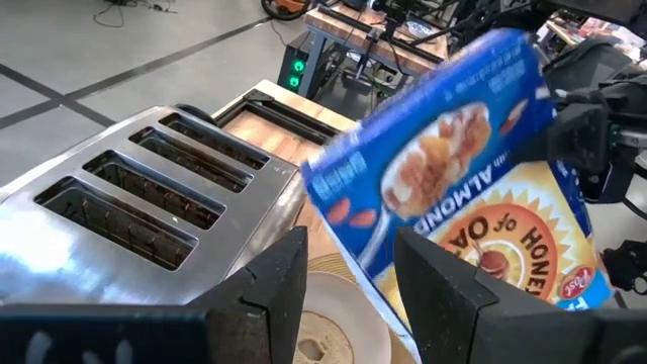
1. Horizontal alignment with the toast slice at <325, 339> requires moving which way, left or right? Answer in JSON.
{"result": "left"}
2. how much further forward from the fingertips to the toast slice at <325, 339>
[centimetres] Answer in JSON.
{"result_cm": 24.1}
